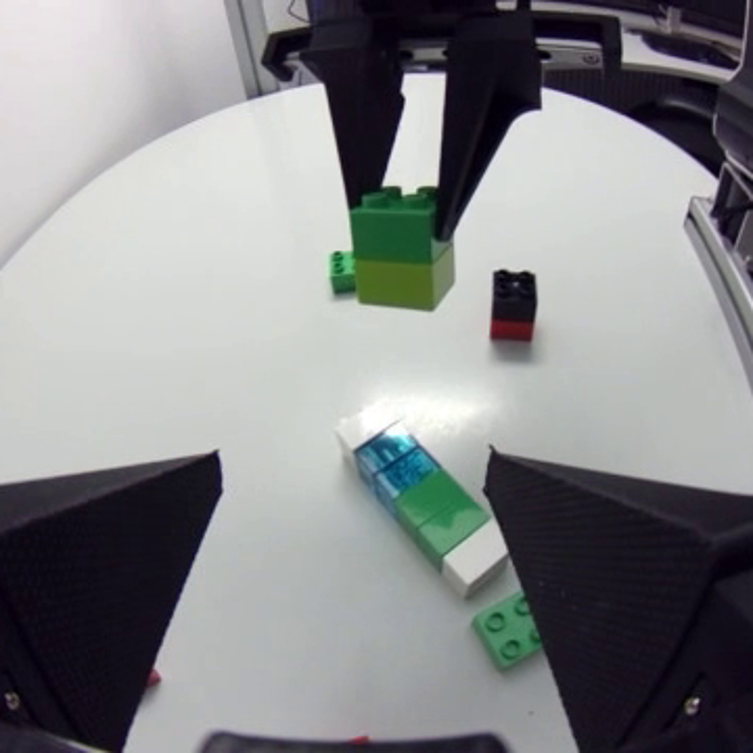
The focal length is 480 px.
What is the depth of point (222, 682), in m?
0.196
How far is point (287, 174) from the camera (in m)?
0.569
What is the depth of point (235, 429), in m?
0.311
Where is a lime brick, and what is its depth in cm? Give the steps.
Location: (394, 283)
Edge pixels: (356, 277), (452, 277)
Span in pixels = 452 - 356 = 96 px
Real span ≈ 3.7 cm
Distance from the camera = focal length · real span / span in pixels = 480 · 3.7 / 96 = 18.5 cm
